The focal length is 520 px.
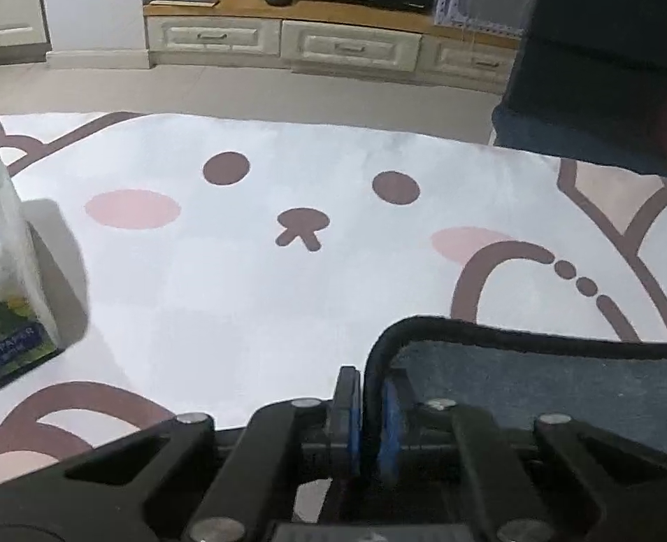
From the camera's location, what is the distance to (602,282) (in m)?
0.236

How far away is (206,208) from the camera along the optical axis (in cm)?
24.8

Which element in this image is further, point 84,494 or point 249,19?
point 249,19

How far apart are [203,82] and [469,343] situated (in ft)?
5.813

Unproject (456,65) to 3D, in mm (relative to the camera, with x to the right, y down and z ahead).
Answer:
(432, -736, 1731)

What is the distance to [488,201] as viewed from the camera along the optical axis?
268 mm

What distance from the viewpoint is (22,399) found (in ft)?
0.569

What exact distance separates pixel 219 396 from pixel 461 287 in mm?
114

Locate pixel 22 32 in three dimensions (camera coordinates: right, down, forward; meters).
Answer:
(-1.294, -0.954, 1.696)

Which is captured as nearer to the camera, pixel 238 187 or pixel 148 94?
pixel 238 187

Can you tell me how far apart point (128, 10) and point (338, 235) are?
1.827 meters

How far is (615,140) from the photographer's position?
927 mm

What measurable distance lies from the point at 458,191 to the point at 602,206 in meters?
0.090

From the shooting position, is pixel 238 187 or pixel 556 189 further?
pixel 556 189

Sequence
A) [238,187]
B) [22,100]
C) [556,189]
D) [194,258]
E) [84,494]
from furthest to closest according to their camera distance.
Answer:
[22,100], [556,189], [238,187], [194,258], [84,494]

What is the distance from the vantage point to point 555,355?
0.196m

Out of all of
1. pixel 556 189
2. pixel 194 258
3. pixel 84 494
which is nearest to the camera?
pixel 84 494

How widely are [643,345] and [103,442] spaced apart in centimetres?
22.2

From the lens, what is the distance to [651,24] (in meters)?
0.762

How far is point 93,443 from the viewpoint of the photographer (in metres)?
0.167

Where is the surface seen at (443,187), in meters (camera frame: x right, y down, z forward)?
(0.058, -0.045, 0.271)

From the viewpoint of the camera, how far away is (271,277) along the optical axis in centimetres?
22.3

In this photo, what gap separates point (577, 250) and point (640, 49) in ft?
2.723
